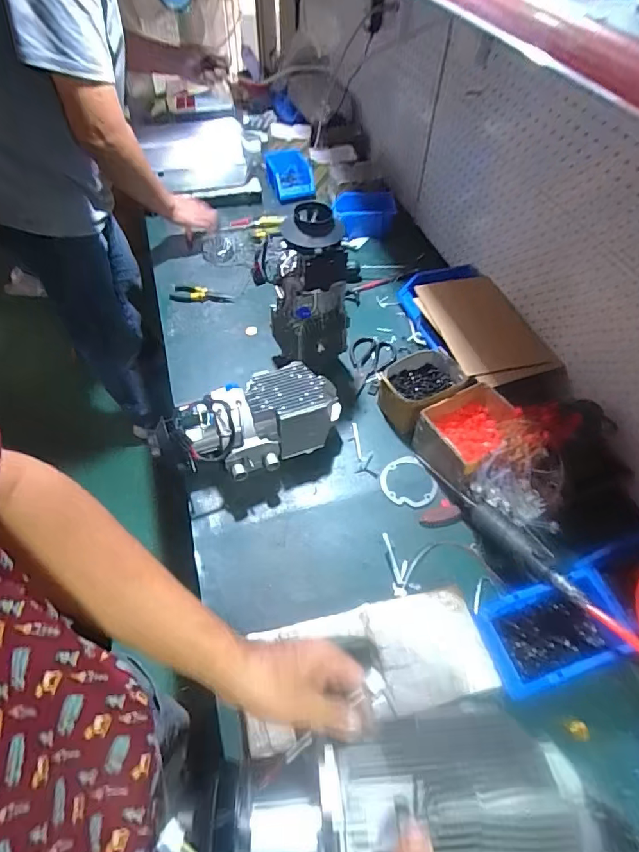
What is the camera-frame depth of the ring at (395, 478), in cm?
86.8
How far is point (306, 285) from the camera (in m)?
0.83
